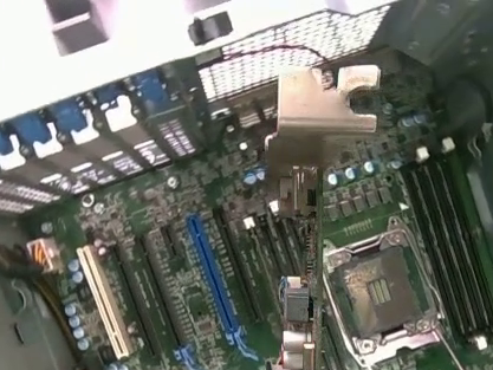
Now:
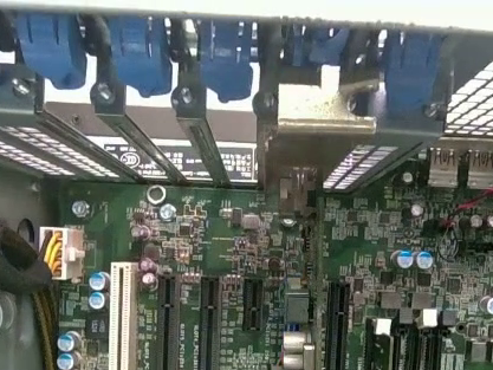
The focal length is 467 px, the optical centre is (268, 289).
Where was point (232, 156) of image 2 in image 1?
[111, 157]
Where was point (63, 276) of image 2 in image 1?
[50, 267]
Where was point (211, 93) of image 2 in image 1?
[72, 131]
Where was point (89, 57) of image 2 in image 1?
[11, 136]
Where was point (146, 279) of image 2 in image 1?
[100, 252]
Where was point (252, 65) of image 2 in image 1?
[83, 111]
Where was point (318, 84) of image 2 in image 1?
[117, 107]
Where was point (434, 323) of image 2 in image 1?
[279, 208]
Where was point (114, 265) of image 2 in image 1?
[78, 251]
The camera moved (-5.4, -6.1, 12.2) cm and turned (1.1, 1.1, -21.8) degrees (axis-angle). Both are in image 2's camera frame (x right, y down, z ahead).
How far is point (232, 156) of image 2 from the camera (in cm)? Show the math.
In image 1: (111, 157)
Lens distortion: small
Corrected for the turn = (111, 157) rotated by (-1.1, -1.1, 21.8) degrees = (161, 115)
Shift in x = 161 − 232 = -71 px
Pixels from centre = 161 − 268 = -107 px
Depth = (focal length × move right − pixels from centre × move ahead) ÷ shift = (467 × (-5.4) − (-107) × 12.2) ÷ (-71) = (-2521.8 − (-1305.4)) ÷ (-71) = -1216.4 ÷ (-71) = 17.1 cm
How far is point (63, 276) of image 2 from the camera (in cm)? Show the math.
In image 1: (50, 267)
Lens distortion: small
Corrected for the turn = (50, 267) rotated by (-1.1, -1.1, 21.8) degrees = (62, 194)
Shift in y = 194 − 276 = -82 px
Pixels from centre = 194 − 289 = -95 px
Depth = (focal length × move down − pixels from centre × move ahead) ÷ shift = (467 × (-6.1) − (-95) × 12.2) ÷ (-82) = (-2848.7 − (-1159)) ÷ (-82) = -1689.7 ÷ (-82) = 20.6 cm
